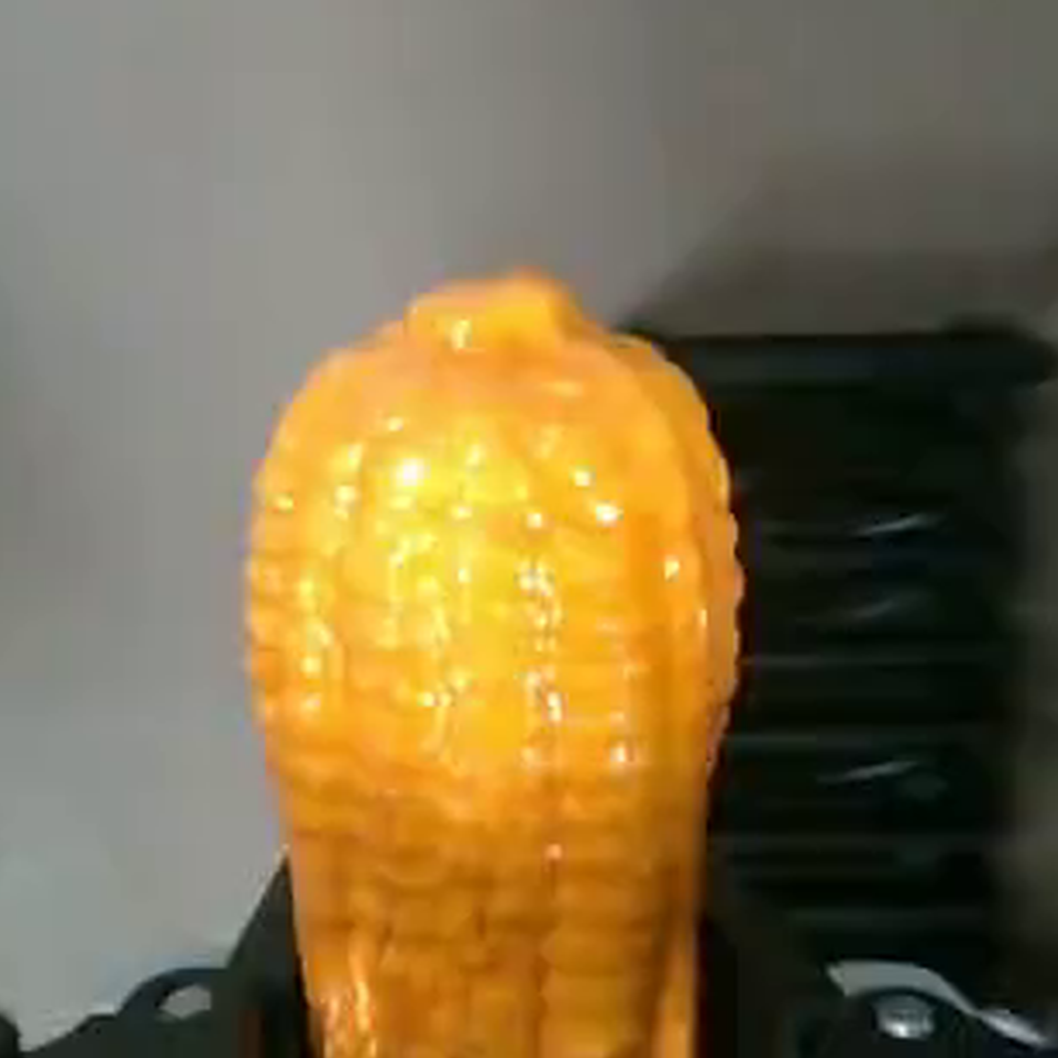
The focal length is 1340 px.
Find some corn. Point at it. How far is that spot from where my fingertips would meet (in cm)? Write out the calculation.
Where the fingertips would meet: pixel (527, 876), depth ≈ 15.6 cm
Corn: pixel (494, 601), depth ≈ 11.0 cm
Ahead = object depth - fingertip depth = 11.0 - 15.6 = -4.6 cm
Right of the fingertips ≈ 0.0 cm
Down from the fingertips ≈ -3.9 cm
Distance = √(ahead² + right² + down²) = √((-4.6)² + 0.0² + (-3.9)²) = 6.0 cm
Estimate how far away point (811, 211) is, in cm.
41.6
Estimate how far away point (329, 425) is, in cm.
11.7
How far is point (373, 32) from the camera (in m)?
0.408
